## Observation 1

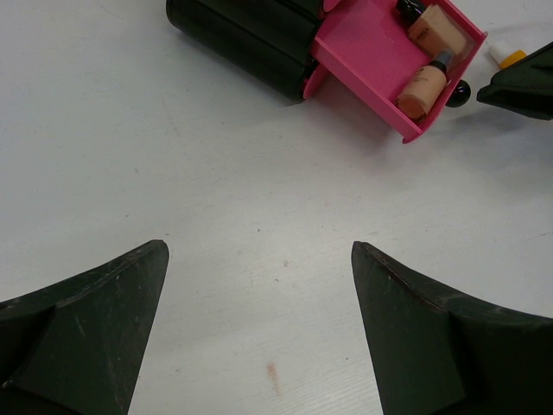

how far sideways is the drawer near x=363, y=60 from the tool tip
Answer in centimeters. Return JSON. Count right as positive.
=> {"right_cm": 10.5}
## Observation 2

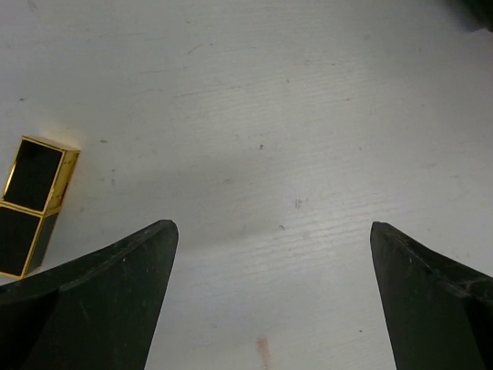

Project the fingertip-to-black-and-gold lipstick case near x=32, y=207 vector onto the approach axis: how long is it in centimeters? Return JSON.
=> {"value_cm": 2.9}
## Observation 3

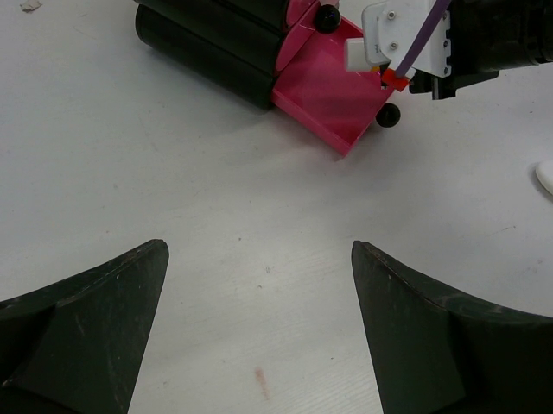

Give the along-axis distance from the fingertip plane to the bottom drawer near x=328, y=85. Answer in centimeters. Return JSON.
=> {"value_cm": 33.8}
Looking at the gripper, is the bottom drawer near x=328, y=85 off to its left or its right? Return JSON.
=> {"value": "right"}
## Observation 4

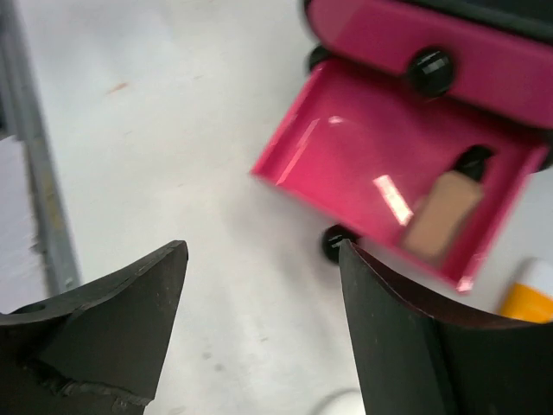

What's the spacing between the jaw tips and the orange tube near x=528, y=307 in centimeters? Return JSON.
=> {"value_cm": 24.9}
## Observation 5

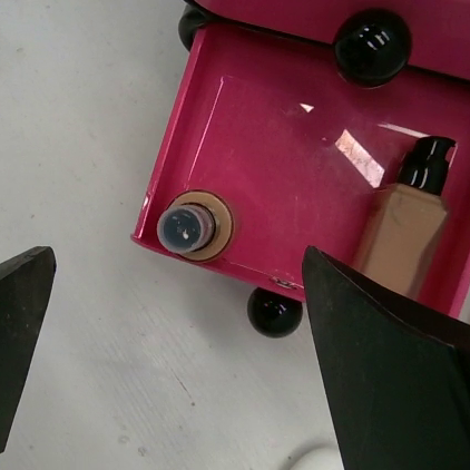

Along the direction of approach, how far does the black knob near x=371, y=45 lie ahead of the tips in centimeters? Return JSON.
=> {"value_cm": 7.3}
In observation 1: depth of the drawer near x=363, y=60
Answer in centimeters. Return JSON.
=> {"value_cm": 36.6}
